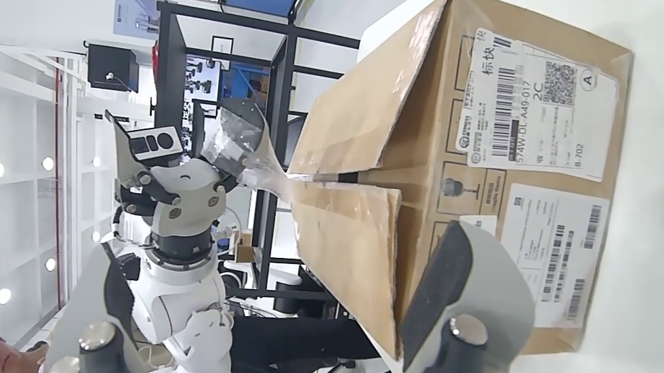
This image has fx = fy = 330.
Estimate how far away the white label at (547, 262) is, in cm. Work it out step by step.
True span ≈ 10.0 cm
Edge pixels: (536, 325), (560, 191)
Apparent span = √((560 - 536)² + (325 - 191)²) = 136 px
Distance = focal length × true span / apparent span = 330 × 10.0 / 136 = 24.3 cm
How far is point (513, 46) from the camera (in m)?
0.20
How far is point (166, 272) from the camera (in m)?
0.33
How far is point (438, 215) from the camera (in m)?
0.21
